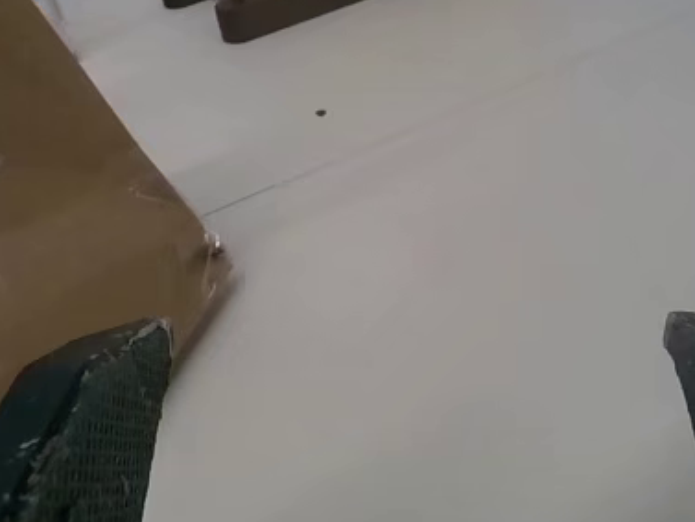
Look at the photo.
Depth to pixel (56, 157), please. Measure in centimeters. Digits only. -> 18.8
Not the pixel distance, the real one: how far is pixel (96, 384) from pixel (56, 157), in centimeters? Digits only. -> 12.7
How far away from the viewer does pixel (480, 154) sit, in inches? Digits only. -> 10.7
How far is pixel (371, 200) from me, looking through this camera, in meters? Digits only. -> 0.260
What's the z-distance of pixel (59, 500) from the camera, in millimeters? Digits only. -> 67
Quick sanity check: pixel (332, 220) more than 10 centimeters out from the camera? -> yep
